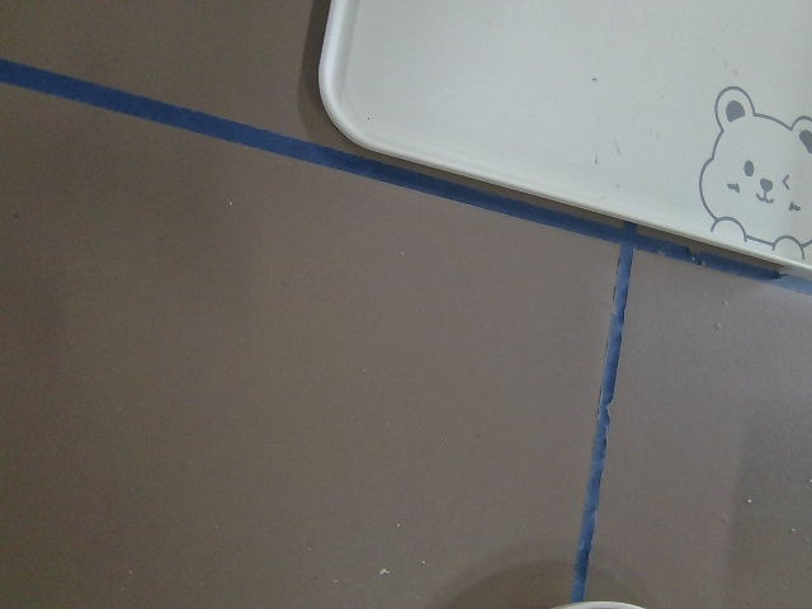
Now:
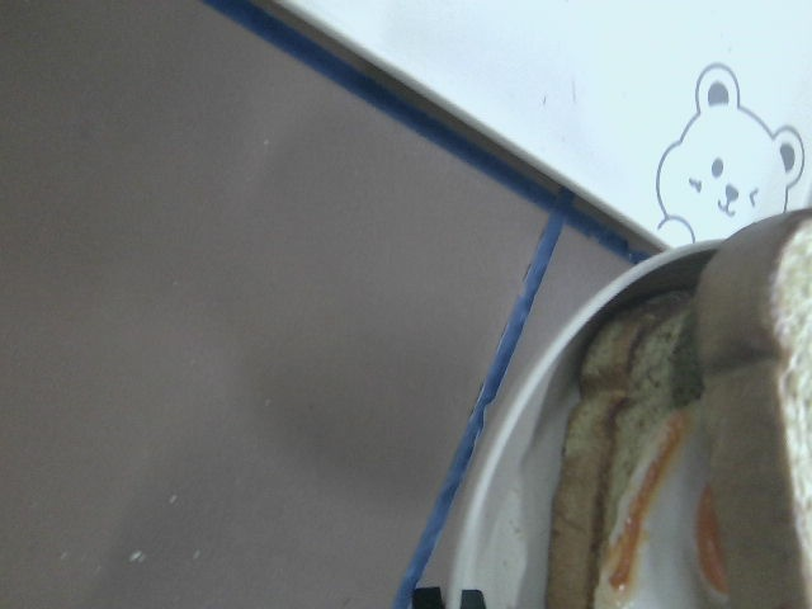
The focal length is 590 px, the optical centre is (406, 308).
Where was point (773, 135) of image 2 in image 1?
[790, 127]
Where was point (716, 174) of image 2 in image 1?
[749, 174]
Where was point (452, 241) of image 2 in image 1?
[551, 286]
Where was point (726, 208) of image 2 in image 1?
[765, 198]
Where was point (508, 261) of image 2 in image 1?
[597, 290]
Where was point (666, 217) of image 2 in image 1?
[716, 220]
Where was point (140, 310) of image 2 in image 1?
[350, 392]
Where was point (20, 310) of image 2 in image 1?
[277, 411]
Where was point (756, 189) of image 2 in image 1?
[787, 175]
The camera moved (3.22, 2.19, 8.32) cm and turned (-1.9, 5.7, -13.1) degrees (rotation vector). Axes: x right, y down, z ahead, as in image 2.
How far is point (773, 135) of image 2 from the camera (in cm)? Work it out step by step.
Same point in image 1: (790, 127)
Lens distortion: small
With the camera's turn undone = (790, 127) rotated by (1.9, -5.7, 13.1) degrees = (745, 198)
Parallax in y = 198 − 135 = 63 px
Pixels from centre = 198 − 308 = -110 px
Depth = (focal length × move down − pixels from centre × move ahead) ÷ parallax = (590 × 2.19 − (-110) × 8.32) ÷ 63 = (1292.1 − (-915.2)) ÷ 63 = 2207.3 ÷ 63 = 35.0 cm
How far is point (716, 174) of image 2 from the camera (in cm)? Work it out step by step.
Same point in image 1: (749, 174)
Lens distortion: small
With the camera's turn undone = (749, 174) rotated by (1.9, -5.7, 13.1) degrees = (699, 232)
Parallax in y = 232 − 174 = 58 px
Pixels from centre = 232 − 308 = -76 px
Depth = (focal length × move down − pixels from centre × move ahead) ÷ parallax = (590 × 2.19 − (-76) × 8.32) ÷ 58 = (1292.1 − (-632.32)) ÷ 58 = 1924.42 ÷ 58 = 33.2 cm
